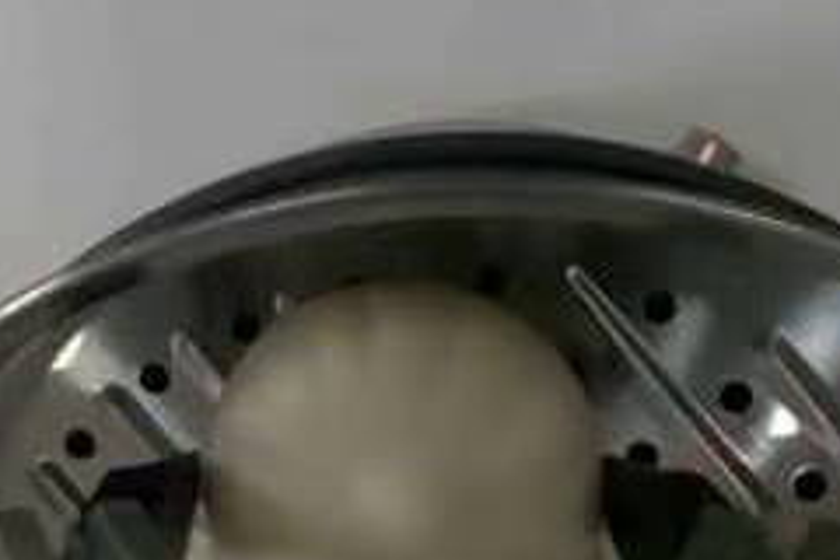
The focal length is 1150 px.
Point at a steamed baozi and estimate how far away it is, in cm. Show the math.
Position in the image: (397, 428)
Endpoints: (208, 437), (600, 437)
Size in pixels = 600 - 208 = 392 px
Real size ~ 8.1 cm
Depth = focal length * real size / size in pixels = 1150 * 8.1 / 392 = 23.8 cm
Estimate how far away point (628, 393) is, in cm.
24.1
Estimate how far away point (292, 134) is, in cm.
38.8
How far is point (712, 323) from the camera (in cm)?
23.7
